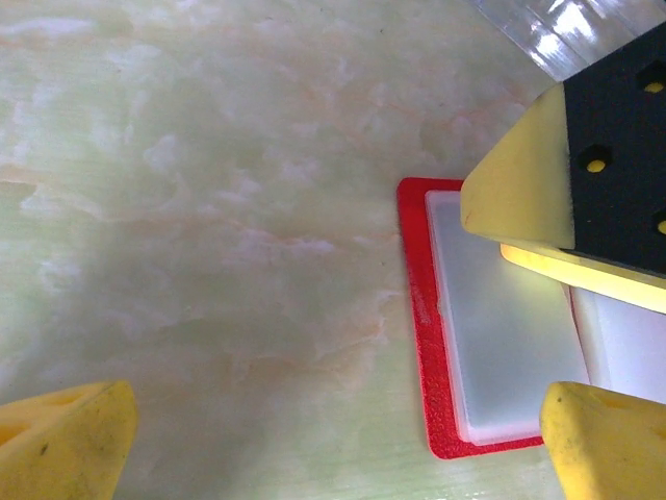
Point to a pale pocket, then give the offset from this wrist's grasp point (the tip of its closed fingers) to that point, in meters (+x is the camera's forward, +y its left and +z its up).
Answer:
(500, 344), offset (0.069, -0.066, -0.008)

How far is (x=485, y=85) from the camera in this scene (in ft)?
0.638

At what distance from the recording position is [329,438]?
139 mm

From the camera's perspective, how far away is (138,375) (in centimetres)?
12.9

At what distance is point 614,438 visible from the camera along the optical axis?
7.1 centimetres

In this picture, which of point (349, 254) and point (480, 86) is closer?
point (349, 254)

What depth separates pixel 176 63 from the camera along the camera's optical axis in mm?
157

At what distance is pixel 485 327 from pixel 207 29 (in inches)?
6.45

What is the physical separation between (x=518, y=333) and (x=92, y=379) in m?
0.157

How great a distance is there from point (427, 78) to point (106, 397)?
0.572ft

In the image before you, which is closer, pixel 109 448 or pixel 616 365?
pixel 109 448

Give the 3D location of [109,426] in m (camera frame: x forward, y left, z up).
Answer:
(0.086, 0.047, -0.037)

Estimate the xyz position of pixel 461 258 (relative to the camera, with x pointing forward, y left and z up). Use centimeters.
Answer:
(16.8, -5.3, -0.4)

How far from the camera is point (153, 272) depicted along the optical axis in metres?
0.137

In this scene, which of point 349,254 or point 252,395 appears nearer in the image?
point 252,395

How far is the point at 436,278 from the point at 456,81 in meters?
0.096

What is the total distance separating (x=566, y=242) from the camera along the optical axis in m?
0.081

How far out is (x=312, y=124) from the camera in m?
0.166
